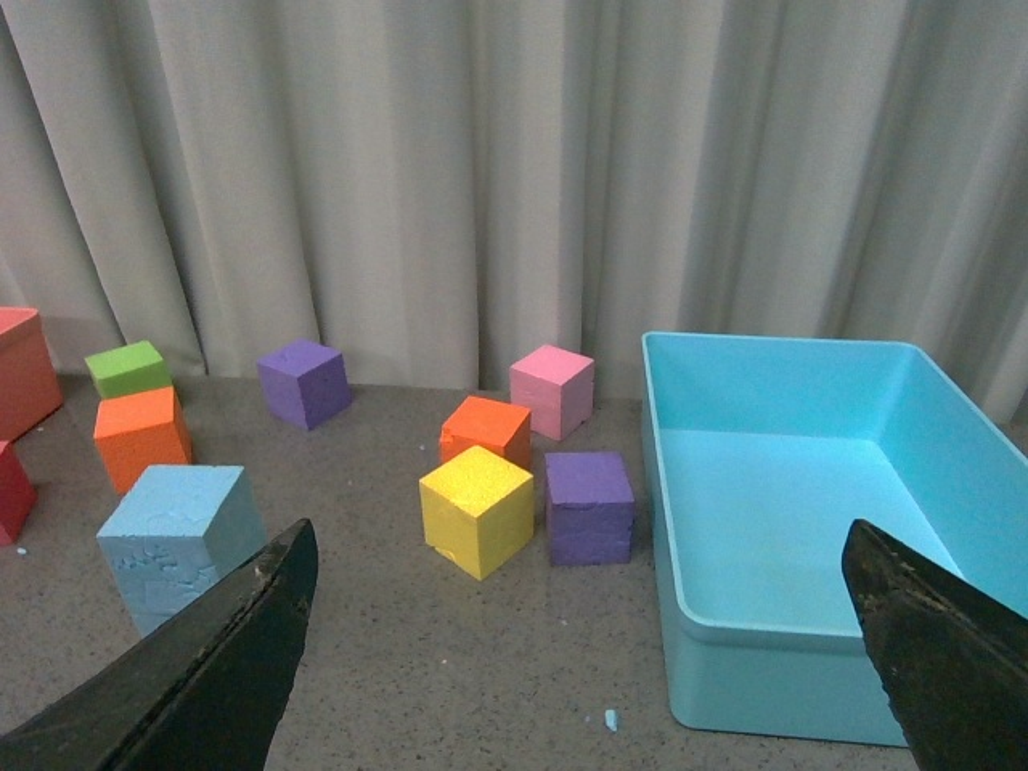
The real-world width of the yellow cube @ column 476, row 498 is close to 9.3 cm.
From the lens, the teal bin @ column 779, row 440 is about 60.8 cm away.
The red foam cube @ column 16, row 489 lies at roughly 50.7 cm from the camera.
The estimated distance from the red foam cube @ column 16, row 489 to the teal bin @ column 779, row 440 is 66.0 cm.
